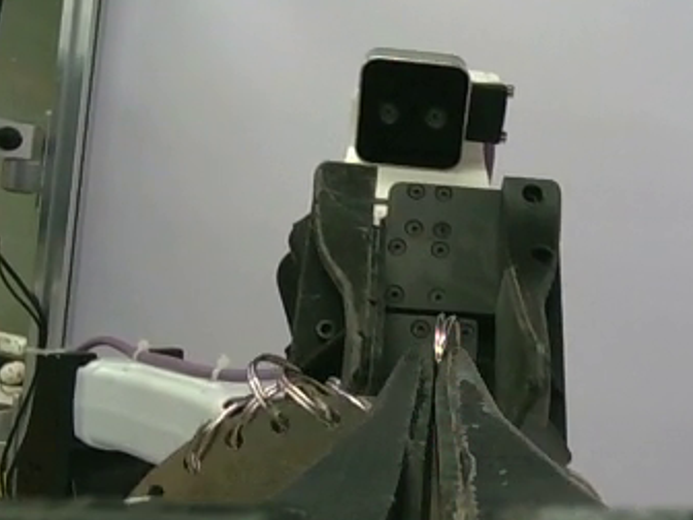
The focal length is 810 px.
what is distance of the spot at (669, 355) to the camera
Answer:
74.6 cm
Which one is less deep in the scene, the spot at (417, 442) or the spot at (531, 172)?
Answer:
The spot at (417, 442)
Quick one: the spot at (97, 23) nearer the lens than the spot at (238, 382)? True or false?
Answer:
False
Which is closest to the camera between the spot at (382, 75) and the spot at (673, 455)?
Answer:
The spot at (382, 75)
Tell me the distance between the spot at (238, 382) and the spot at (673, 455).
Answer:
49.2 cm
